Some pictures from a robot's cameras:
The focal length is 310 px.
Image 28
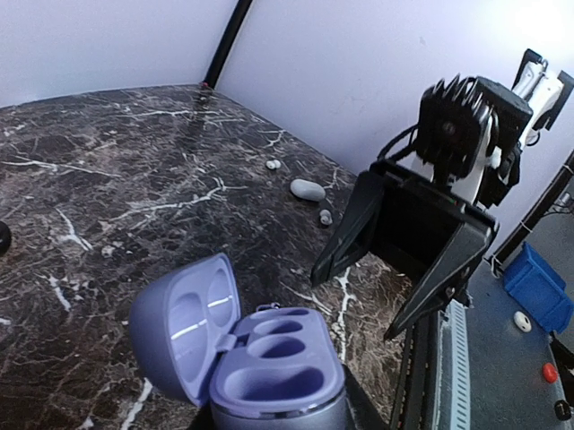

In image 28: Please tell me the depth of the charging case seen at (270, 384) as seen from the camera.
5.5 cm.
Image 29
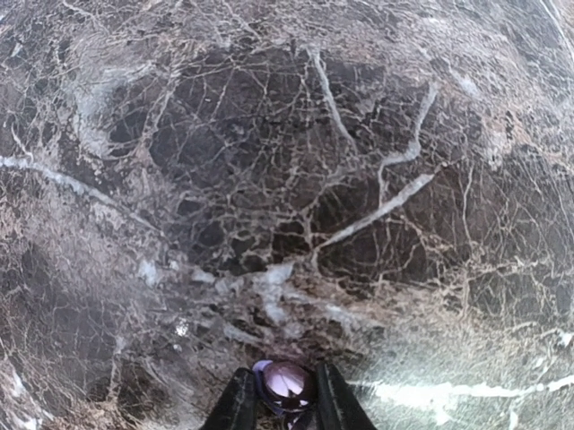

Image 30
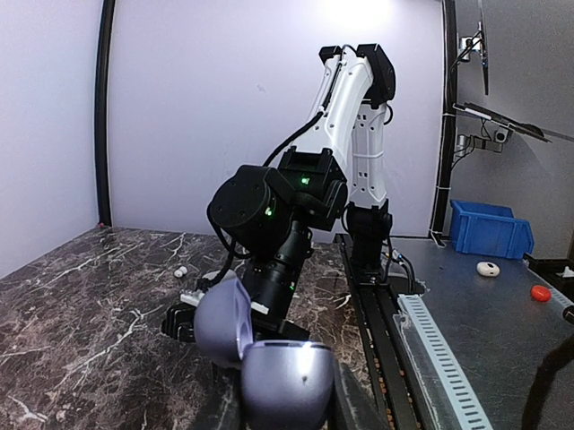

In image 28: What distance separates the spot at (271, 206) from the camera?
46.8 cm.
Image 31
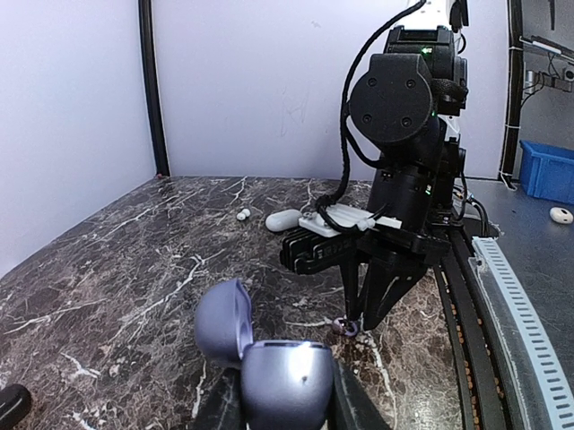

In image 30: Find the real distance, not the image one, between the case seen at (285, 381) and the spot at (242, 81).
81.4 cm.
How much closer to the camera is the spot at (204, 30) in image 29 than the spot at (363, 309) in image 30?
38.7 cm.
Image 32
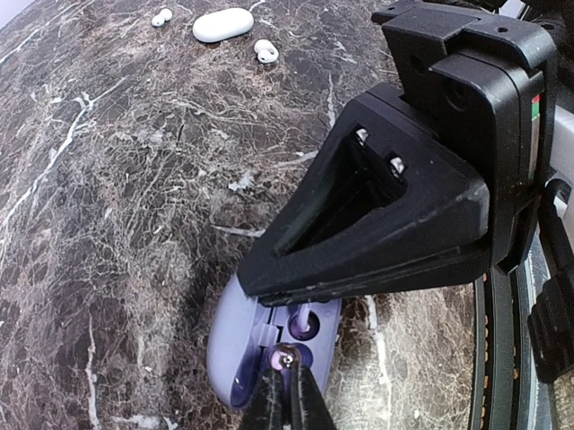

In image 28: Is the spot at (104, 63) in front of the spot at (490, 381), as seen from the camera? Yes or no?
No.
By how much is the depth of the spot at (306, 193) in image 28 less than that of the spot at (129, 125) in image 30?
31.0 cm.
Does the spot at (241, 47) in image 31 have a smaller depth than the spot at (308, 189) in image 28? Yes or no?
No.
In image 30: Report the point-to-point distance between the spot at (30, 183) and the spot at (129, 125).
35.5 cm.
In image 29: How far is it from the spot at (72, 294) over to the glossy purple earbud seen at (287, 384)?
8.7 cm.
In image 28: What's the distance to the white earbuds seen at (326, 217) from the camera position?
49.9 cm.
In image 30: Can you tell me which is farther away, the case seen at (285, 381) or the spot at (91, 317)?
The spot at (91, 317).
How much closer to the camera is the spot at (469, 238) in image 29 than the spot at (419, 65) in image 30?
61.4 cm.
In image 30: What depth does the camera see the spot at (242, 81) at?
76.9 cm.
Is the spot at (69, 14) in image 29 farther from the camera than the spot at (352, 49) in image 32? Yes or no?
No.
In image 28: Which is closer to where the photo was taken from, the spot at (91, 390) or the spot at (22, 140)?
The spot at (91, 390).
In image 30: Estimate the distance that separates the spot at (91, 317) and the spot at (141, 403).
20.2 cm.
